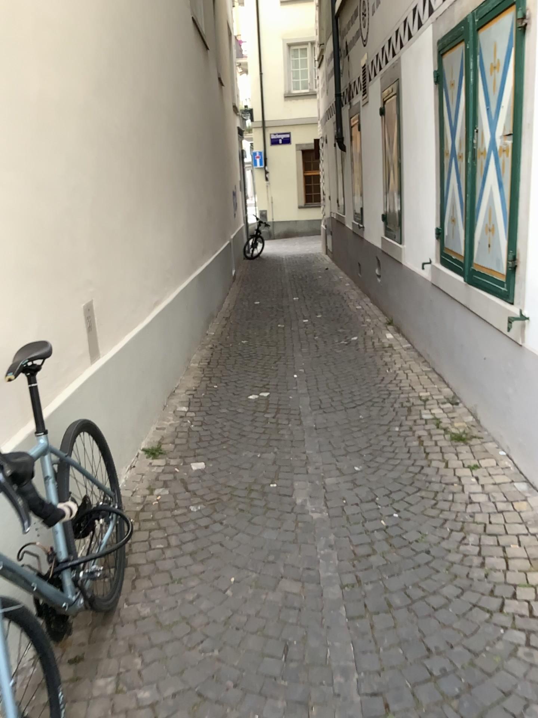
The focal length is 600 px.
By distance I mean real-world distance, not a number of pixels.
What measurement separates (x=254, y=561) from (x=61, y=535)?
997 millimetres

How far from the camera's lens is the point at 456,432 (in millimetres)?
3607

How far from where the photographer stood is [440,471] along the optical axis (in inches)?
125

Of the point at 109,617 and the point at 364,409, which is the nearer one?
the point at 109,617

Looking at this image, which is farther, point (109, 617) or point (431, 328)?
point (431, 328)

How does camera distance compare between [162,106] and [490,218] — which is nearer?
[490,218]

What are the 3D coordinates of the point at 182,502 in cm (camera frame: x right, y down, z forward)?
(-44, 72, 301)

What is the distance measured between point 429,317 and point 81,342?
2989mm

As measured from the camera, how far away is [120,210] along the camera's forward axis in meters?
3.54

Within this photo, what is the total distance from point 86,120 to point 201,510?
6.57ft

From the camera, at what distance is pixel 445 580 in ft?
7.60

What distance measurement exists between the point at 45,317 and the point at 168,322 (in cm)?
212

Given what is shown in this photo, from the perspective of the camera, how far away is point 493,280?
336cm

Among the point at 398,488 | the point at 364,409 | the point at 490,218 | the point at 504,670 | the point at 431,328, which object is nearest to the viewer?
the point at 504,670

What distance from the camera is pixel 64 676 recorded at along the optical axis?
1.91m

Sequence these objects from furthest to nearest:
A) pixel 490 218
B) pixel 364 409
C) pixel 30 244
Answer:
pixel 364 409 > pixel 490 218 > pixel 30 244

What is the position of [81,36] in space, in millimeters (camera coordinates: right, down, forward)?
(-923, -1564, 2947)

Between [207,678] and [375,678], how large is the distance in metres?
0.53

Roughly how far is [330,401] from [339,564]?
1999 millimetres

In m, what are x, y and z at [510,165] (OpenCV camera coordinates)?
(1.19, -0.95, 3.00)

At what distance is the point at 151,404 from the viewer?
4.05m

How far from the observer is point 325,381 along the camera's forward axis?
4.84m

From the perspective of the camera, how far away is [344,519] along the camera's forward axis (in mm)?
2832
